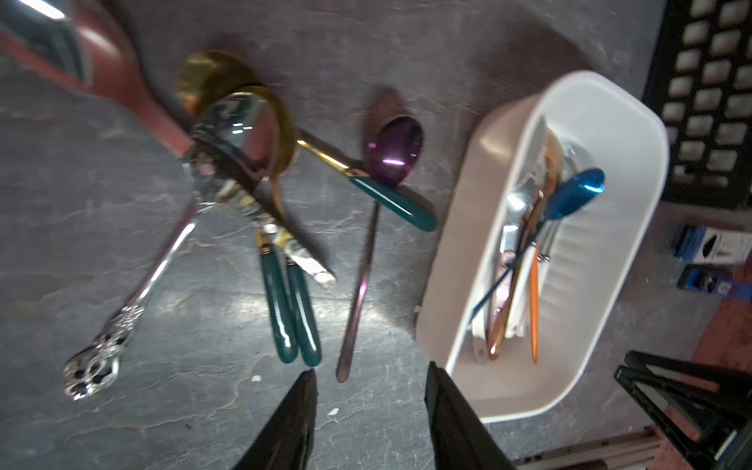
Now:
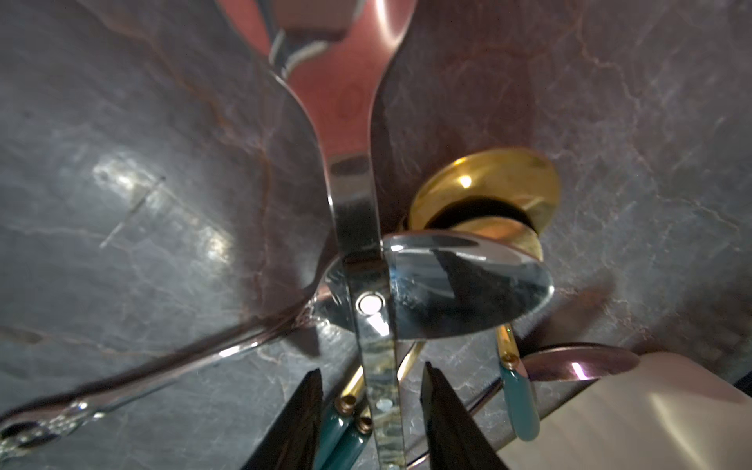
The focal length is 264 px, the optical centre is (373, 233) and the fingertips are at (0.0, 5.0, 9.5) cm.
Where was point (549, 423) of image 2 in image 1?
[455, 213]
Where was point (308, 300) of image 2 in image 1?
[193, 196]
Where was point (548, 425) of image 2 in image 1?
[456, 214]
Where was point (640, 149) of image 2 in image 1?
[314, 9]
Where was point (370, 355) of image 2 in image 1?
[230, 200]
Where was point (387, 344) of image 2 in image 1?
[236, 187]
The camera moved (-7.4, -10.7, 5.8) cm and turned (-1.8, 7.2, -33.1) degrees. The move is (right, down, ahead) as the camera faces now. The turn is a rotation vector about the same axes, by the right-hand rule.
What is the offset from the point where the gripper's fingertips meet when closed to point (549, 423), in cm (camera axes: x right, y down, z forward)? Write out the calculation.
Match in image 1: (455, 213)
Lens distortion: small
With the camera's turn undone = (455, 213) rotated by (1.8, -7.2, 33.1) degrees = (422, 243)
Shift in y = 243 − 423 = -180 px
Pixels from centre = 243 − 233 = 10 px
Depth = (focal length × move down − pixels from centre × move ahead) ÷ shift = (264 × (-10.7) − 10 × 5.8) ÷ (-180) = (-2824.8 − 58) ÷ (-180) = -2882.8 ÷ (-180) = 16.0 cm
Right of the camera ≈ 10.7 cm
Down from the camera ≈ 10.8 cm
From the fingertips = (right, down, depth) − fingertips = (10.7, 10.8, 16.0) − (0.0, 5.0, 9.5) = (10.7, 5.8, 6.5) cm
Between the fingers? no
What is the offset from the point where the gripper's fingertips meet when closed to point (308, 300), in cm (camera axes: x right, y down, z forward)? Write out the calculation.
Match in image 1: (193, 196)
Lens distortion: small
With the camera's turn undone = (193, 196) rotated by (1.8, -7.2, 33.1) degrees = (198, 72)
Shift in y = 72 − 300 = -228 px
Pixels from centre = 72 − 233 = -161 px
Depth = (focal length × move down − pixels from centre × move ahead) ÷ shift = (264 × (-10.7) − (-161) × 5.8) ÷ (-228) = (-2824.8 − (-933.8)) ÷ (-228) = -1891 ÷ (-228) = 8.3 cm
Right of the camera = (x − centre x) × depth ÷ focal length = (308 − 373) × 8.3 ÷ 264 = -2.0 cm
Down from the camera = (y − centre y) × depth ÷ focal length = (300 − 233) × 8.3 ÷ 264 = 2.1 cm
From the fingertips = (right, down, depth) − fingertips = (-2.0, 2.1, 8.3) − (0.0, 5.0, 9.5) = (-2.0, -2.9, -1.2) cm
Between the fingers? no
